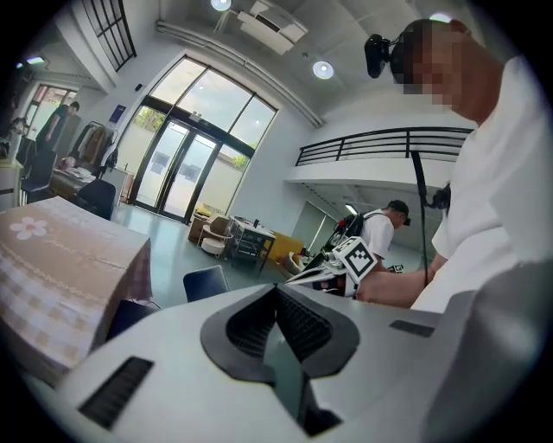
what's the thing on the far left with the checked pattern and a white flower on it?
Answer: A table covered with a tablecloth
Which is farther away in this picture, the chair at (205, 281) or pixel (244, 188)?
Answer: Pixel (244, 188)
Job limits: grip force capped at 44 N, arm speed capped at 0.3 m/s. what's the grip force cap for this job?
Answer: The grip force is capped at 44 N.
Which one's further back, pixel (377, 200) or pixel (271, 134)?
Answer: Pixel (271, 134)
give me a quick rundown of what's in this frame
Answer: A fisheye view over a black two-jaw gripper in a bright, high-ceilinged room, with a person in a white shirt and head-mounted gear on the right, other people further back, a cloth-covered table on the left and tall glass doors behind.
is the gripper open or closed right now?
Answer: Partly open, tips close together
